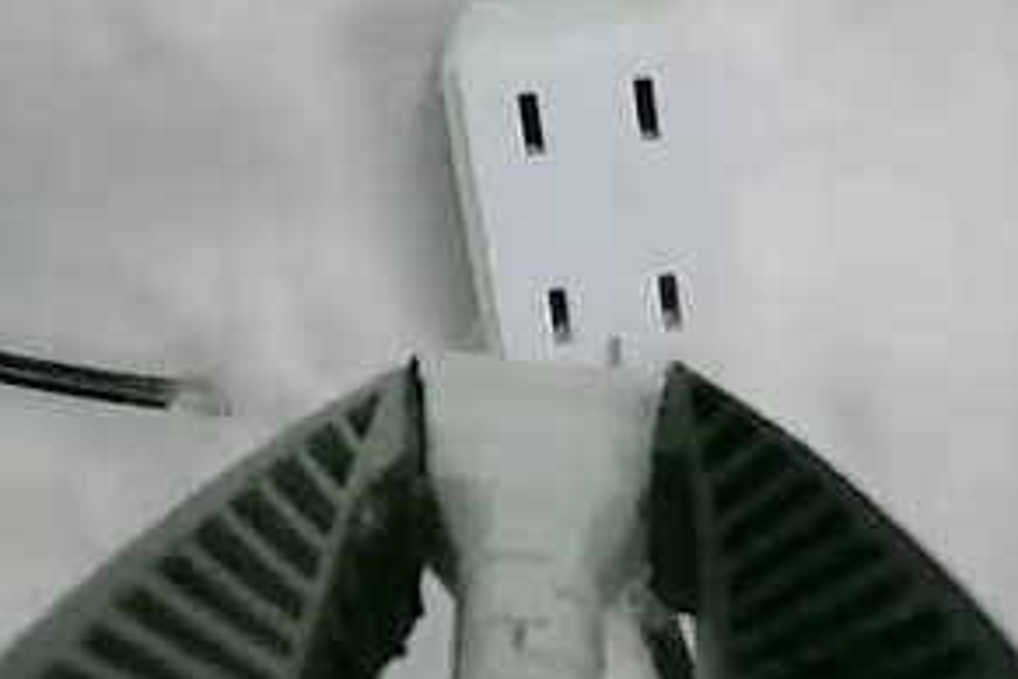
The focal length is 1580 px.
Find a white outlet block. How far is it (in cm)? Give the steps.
Pixel: (585, 190)
Opposite edges: (460, 192), (705, 152)
Apparent span = √((705 − 460)² + (192 − 152)²) = 248 px
Actual span ≈ 2.8 cm
Depth = focal length × actual span / apparent span = 1580 × 2.8 / 248 = 17.8 cm
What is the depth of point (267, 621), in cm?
9.8
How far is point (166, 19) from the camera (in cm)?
18.6
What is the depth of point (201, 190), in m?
0.193
